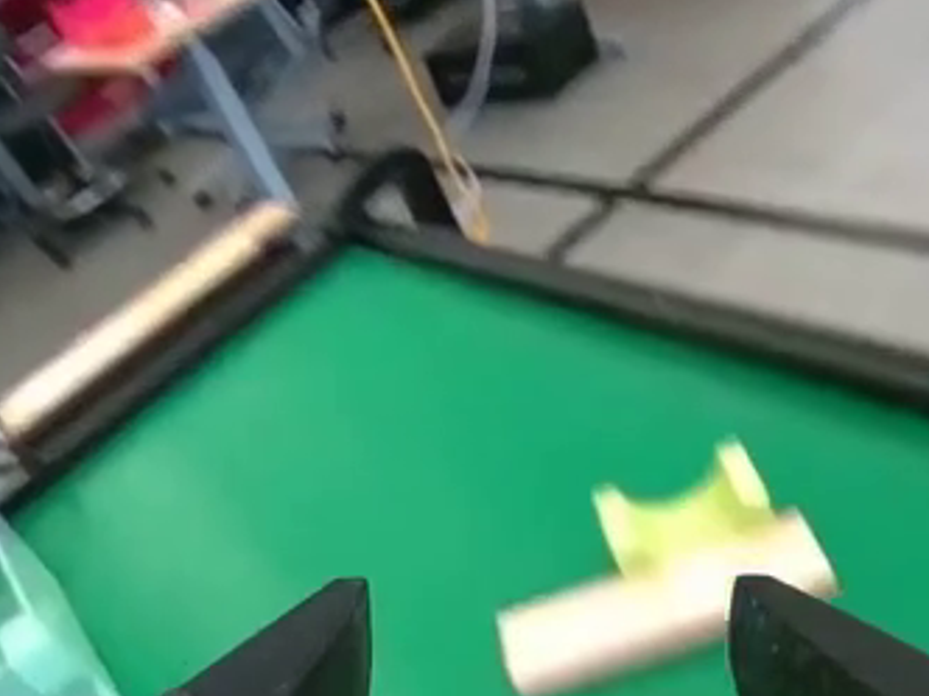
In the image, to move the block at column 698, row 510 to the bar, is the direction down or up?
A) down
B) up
A
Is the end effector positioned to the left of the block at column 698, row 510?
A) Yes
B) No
A
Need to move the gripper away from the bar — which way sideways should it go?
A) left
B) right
A
